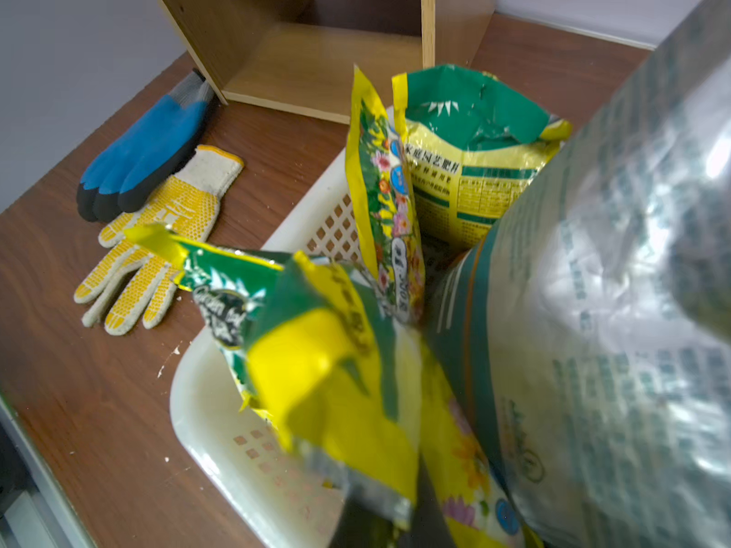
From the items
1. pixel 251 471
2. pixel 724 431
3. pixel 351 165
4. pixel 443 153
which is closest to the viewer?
pixel 724 431

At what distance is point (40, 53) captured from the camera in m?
0.462

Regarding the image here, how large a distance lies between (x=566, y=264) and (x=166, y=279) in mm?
372

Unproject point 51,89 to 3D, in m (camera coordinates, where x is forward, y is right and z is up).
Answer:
(0.486, -0.489, 0.268)

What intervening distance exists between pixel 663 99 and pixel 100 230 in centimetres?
52.9

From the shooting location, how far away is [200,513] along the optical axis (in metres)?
0.250

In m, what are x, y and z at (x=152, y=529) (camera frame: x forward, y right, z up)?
(0.252, -0.173, -0.194)

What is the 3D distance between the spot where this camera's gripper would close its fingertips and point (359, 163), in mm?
111

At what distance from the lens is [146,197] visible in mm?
389

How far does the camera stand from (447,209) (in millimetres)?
221

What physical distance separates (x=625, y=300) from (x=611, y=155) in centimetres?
3.6

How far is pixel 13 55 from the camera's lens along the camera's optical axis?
44.5cm

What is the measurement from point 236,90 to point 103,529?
489mm

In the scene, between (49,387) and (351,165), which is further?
(49,387)

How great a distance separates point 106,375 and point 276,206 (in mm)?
237

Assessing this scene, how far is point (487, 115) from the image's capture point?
175mm

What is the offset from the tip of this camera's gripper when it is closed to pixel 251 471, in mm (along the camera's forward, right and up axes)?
(65, -62, -45)

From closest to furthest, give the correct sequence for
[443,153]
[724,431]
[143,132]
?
[724,431] < [443,153] < [143,132]

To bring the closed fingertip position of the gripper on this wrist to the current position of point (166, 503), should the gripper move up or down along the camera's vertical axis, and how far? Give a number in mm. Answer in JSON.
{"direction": "down", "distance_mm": 127}

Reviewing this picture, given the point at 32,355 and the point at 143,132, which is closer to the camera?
the point at 32,355

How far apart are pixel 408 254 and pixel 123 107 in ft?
1.959

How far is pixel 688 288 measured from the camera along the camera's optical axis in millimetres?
66

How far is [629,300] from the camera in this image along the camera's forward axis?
0.247ft

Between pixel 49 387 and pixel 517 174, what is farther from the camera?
pixel 49 387

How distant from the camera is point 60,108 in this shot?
1.646 feet

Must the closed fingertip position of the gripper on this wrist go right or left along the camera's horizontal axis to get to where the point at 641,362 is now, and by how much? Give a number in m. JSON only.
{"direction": "right", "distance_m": 0.065}

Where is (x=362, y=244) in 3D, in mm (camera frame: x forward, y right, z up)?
(134, -1, 12)
